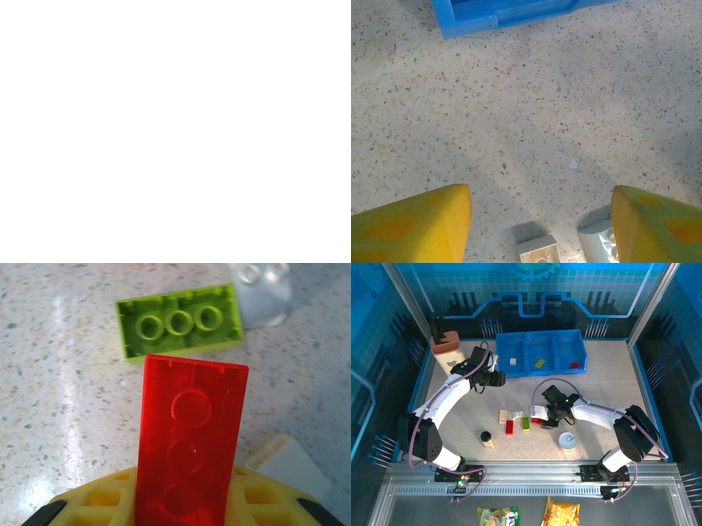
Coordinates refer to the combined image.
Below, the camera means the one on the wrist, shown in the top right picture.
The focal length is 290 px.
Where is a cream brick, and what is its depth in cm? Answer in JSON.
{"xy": [537, 258], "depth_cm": 23.1}
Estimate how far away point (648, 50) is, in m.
0.29
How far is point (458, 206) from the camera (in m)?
0.08
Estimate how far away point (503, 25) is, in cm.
23.8
